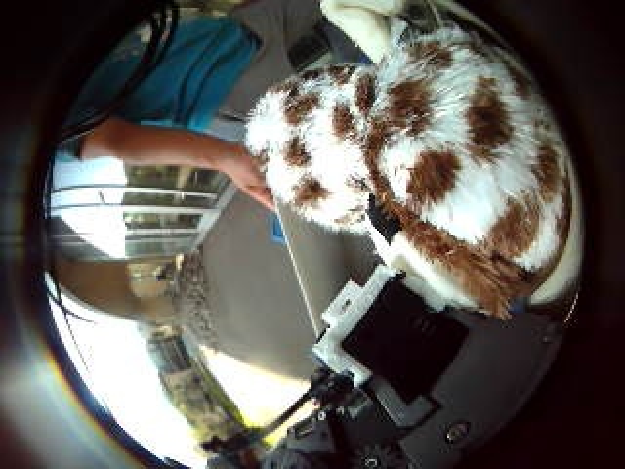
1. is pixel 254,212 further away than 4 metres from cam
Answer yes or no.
No.
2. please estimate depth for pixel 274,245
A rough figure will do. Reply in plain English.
I'd say 1.7 metres.
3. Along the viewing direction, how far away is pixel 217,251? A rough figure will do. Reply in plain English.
Close to 2.7 metres.
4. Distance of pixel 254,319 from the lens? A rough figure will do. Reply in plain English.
Pixel 254,319 sits about 2.0 metres away.
